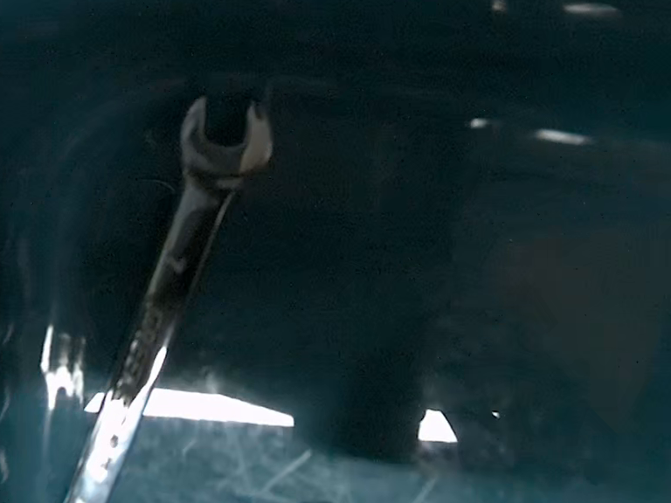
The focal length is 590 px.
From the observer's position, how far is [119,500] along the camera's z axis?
0.12 metres

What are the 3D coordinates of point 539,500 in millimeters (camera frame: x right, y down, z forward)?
(32, 40, 124)

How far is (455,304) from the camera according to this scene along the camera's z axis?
0.11 metres

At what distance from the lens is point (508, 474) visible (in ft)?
0.40

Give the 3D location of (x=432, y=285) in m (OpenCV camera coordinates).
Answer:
(0.014, 0.005, 0.111)

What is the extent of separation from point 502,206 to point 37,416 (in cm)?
9.5

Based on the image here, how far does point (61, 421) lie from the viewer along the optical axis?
114 mm

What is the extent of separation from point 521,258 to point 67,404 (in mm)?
87

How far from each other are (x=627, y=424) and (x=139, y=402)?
0.08m

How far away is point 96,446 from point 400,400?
2.36 inches

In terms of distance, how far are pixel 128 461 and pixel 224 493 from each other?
0.02 meters

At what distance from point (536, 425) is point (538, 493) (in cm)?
1.3

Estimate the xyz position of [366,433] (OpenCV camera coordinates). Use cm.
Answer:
(0.4, 3.1, 11.8)

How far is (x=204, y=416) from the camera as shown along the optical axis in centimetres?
11.6

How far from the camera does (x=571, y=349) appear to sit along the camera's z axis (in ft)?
0.38

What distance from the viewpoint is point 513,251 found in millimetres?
110

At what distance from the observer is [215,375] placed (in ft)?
0.37

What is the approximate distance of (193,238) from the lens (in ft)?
0.34
